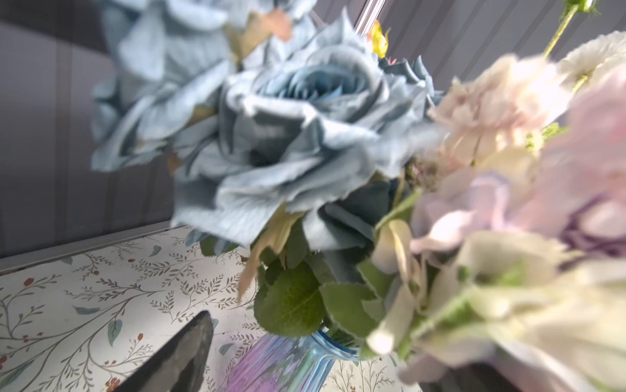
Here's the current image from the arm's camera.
<question>Which of the surface at (89,344) and the surface at (171,331) is at the front, depth-wise? Reply in plain English.</question>
<answer>The surface at (89,344) is closest.</answer>
<question>Which of the surface at (285,56) and the surface at (129,228) is at the front, depth-wise? Reply in plain English.</question>
<answer>The surface at (285,56) is closest.</answer>
<question>Which of the surface at (411,321) and the surface at (90,232) is at the front, depth-wise? Reply in plain English.</question>
<answer>The surface at (411,321) is closest.</answer>
<question>Estimate depth: the surface at (221,308). Reply in plain English.</question>
<answer>The depth is 37.5 cm.</answer>
<question>Roughly how far is the surface at (129,228) from the surface at (171,331) in the actual scene? Reply in plain English.</question>
<answer>My estimate is 22.7 cm.</answer>
<question>Find the real distance, not the image one, between the surface at (411,321) and the surface at (89,344). Reply in plain English.</question>
<answer>38.7 cm</answer>
